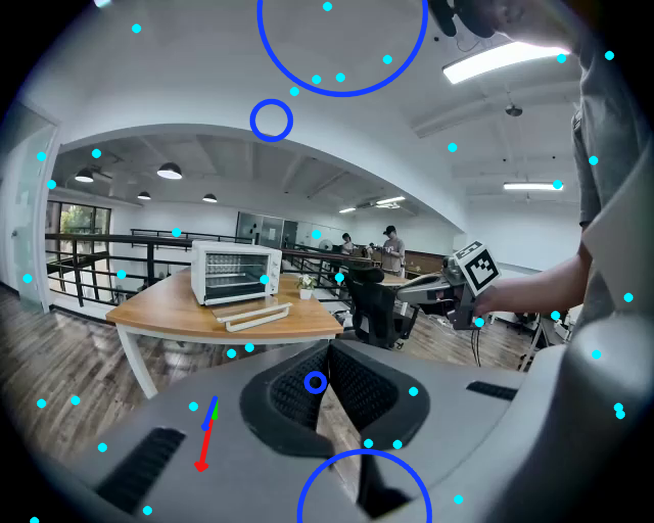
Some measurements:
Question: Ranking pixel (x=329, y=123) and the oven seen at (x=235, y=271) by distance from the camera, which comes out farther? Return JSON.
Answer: {"result": "pixel (x=329, y=123)"}

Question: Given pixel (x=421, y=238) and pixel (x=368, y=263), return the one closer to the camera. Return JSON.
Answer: {"result": "pixel (x=368, y=263)"}

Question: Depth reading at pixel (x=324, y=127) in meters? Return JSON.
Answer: {"result_m": 1.54}

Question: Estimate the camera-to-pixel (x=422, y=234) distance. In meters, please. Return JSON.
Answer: {"result_m": 4.78}

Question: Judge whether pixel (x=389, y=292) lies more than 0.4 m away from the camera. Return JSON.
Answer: {"result": true}

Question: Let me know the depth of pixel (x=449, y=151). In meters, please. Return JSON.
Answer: {"result_m": 2.27}

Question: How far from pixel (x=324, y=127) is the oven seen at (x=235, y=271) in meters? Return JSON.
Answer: {"result_m": 1.93}

